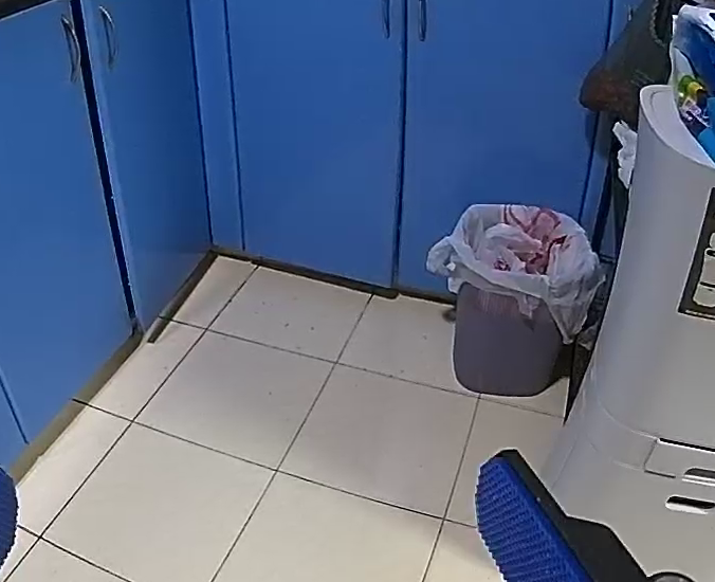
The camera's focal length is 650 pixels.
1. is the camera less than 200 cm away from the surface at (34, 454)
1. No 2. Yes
2
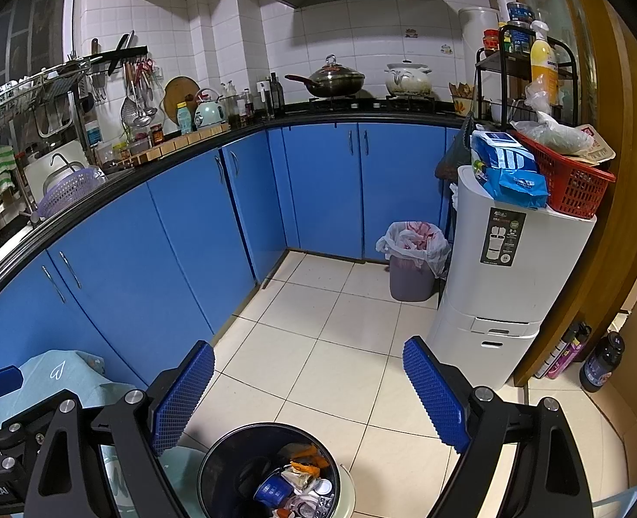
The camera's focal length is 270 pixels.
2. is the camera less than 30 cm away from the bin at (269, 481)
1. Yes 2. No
2
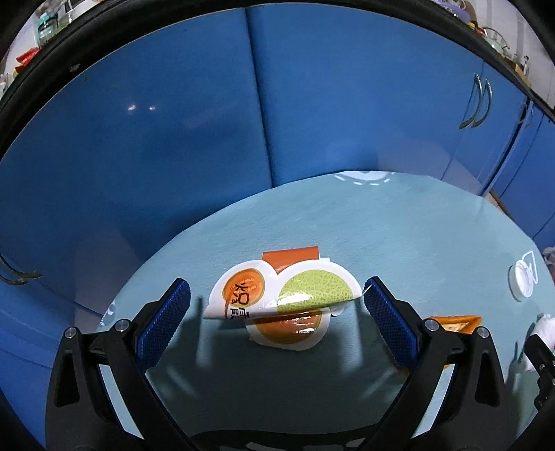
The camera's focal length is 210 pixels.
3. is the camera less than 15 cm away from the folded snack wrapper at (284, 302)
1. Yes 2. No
1
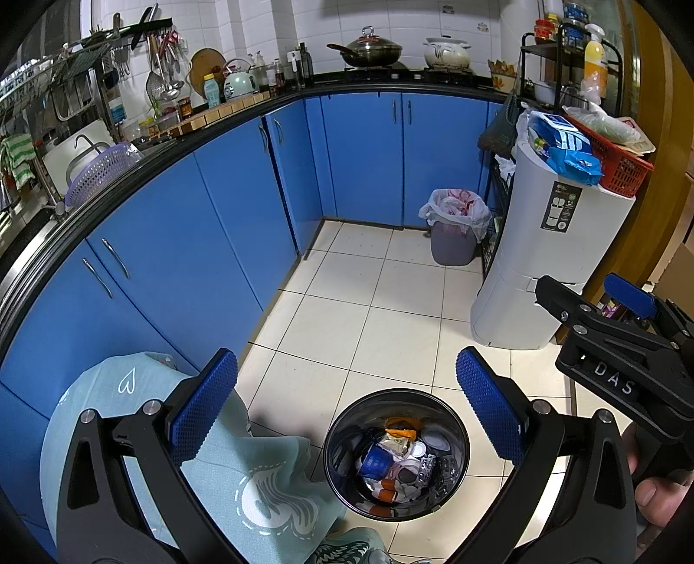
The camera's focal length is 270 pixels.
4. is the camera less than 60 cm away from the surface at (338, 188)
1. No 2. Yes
1
